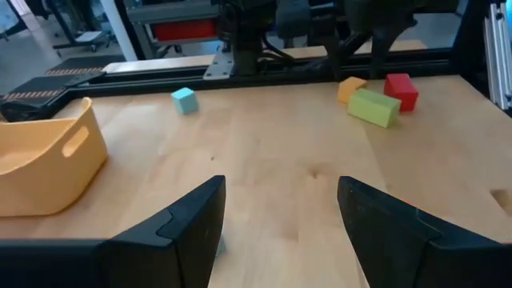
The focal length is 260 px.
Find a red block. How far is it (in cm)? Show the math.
Position in the image: (401, 90)
Opposite edges: (384, 92), (418, 92)
Size in the image = 418 - 384 = 34 px
True size ≈ 4.7 cm
Depth = focal length * true size / size in the image = 260 * 4.7 / 34 = 35.9 cm
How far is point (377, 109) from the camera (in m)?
0.34
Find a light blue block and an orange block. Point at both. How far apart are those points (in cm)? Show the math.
Light blue block: at (184, 96), depth ≈ 41.3 cm
Orange block: at (354, 83), depth ≈ 38.7 cm
Offset in the image plane ≈ 26.3 cm
Depth offset = 41.3 - 38.7 = 2.6 cm
Straight-line distance = sqrt(offset in the image plane^2 + depth offset^2) = sqrt(26.3^2 + 2.6^2) = 26.4 cm
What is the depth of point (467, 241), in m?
0.06
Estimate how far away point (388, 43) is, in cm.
30.3
